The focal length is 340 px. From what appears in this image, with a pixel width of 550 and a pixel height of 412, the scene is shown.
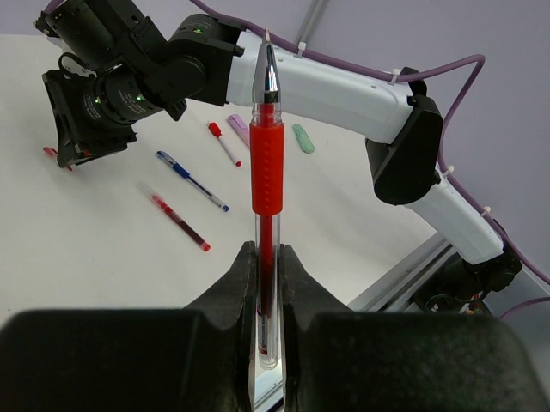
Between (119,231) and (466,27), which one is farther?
(466,27)

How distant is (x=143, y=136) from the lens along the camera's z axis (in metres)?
0.55

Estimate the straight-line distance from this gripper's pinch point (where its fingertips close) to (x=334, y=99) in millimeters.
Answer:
226

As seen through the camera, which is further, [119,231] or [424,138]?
[119,231]

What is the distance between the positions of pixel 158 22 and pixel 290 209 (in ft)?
1.73

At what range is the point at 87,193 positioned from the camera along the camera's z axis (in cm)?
44.7

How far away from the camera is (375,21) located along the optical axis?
87.4cm

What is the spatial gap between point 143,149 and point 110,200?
116 millimetres

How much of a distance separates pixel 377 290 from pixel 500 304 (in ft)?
1.00

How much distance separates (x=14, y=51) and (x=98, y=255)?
16.81 inches

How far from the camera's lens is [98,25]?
0.29 m

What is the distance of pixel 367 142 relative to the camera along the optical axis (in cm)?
41.6

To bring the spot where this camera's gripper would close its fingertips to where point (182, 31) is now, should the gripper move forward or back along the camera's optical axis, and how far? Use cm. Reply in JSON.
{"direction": "forward", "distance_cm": 15.2}

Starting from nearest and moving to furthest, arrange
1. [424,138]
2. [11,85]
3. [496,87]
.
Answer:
[424,138], [11,85], [496,87]

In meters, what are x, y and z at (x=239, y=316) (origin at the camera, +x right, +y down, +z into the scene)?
(-0.008, 0.023, 0.071)

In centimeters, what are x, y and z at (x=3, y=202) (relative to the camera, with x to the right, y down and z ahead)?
(-32.6, -0.7, 39.6)

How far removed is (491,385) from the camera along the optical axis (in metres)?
0.03

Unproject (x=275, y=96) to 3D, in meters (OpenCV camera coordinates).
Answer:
(0.000, -0.032, 0.096)

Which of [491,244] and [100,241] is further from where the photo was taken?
[491,244]

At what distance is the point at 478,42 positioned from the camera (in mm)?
728

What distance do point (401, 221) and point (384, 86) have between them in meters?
0.41

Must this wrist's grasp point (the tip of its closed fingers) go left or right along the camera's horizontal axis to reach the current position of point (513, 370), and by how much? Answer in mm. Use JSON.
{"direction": "right", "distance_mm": 24}

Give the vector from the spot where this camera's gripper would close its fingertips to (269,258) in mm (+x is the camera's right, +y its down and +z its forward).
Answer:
(-1, -1, -27)

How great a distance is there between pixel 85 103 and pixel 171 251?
20.3 centimetres

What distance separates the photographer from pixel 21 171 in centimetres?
43.0

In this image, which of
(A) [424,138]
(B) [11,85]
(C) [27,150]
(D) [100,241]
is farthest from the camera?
(B) [11,85]

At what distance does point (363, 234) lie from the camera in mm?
613
